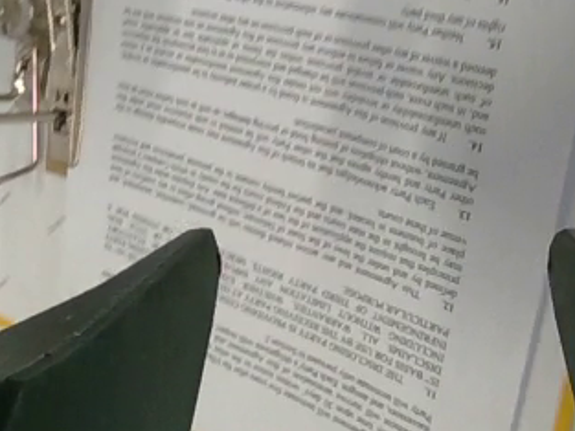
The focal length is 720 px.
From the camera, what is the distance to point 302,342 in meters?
0.271

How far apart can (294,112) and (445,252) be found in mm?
73

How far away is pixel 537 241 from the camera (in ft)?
0.694

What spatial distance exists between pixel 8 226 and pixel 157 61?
0.428 feet

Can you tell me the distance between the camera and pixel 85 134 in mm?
324

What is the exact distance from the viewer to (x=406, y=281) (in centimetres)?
24.0

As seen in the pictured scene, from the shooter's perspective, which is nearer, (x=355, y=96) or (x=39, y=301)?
(x=355, y=96)

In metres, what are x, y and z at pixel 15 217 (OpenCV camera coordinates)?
(-0.129, 0.000, 0.363)

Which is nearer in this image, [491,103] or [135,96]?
[491,103]

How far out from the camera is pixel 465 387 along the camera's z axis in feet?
0.767

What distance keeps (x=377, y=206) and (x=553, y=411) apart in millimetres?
86

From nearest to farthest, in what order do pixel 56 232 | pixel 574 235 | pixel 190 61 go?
pixel 574 235 < pixel 190 61 < pixel 56 232

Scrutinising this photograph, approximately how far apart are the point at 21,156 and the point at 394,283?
0.661 ft

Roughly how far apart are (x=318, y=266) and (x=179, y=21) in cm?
11.0

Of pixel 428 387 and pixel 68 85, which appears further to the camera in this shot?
pixel 68 85

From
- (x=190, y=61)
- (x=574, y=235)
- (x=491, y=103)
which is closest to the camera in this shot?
(x=574, y=235)

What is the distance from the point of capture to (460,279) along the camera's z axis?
0.229 meters

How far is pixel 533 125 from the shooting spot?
0.206 meters

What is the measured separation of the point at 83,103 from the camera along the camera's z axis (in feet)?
1.055

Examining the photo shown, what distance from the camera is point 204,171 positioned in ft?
0.940

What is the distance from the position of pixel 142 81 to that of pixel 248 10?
0.061 meters

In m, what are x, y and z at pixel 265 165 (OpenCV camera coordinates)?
(-0.008, -0.019, 0.268)

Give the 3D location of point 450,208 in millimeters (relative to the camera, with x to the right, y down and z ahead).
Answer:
(51, -3, 227)
